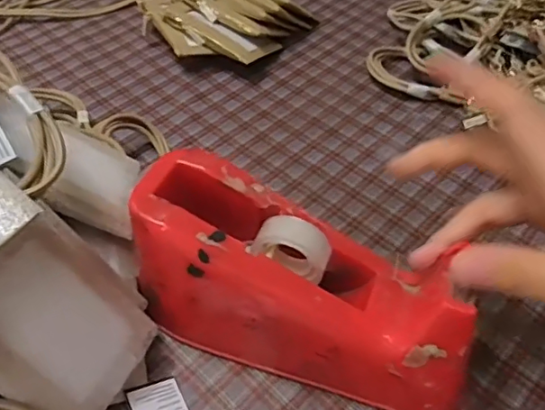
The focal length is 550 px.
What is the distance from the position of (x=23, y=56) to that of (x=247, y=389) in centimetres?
42.4

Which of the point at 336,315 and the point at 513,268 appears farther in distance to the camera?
the point at 336,315

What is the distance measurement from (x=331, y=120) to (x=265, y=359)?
246 mm

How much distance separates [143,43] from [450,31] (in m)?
0.318

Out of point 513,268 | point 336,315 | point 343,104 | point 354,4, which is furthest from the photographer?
point 354,4

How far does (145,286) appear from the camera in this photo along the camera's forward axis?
1.100ft

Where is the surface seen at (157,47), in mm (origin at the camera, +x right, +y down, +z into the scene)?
(-121, -166, 571)

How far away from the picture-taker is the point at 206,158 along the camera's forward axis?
320mm

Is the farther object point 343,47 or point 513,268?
point 343,47

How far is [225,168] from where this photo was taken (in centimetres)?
31.9

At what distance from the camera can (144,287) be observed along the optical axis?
1.107 feet

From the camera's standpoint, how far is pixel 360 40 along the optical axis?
585 mm

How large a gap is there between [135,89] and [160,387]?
0.996 ft

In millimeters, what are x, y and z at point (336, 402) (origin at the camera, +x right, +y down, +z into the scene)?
(38, 117, 329)

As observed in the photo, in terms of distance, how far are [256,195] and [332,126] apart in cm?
19.9

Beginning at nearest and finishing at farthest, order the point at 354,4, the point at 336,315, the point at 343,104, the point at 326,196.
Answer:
the point at 336,315 → the point at 326,196 → the point at 343,104 → the point at 354,4

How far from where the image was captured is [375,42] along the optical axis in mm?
584

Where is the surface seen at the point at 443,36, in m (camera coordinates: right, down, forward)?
(0.175, -0.173, 0.565)

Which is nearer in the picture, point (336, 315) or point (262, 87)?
point (336, 315)

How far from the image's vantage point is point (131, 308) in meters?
0.315

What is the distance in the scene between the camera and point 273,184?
448 millimetres

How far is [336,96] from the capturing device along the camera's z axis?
0.520 meters

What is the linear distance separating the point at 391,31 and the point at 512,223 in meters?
0.369
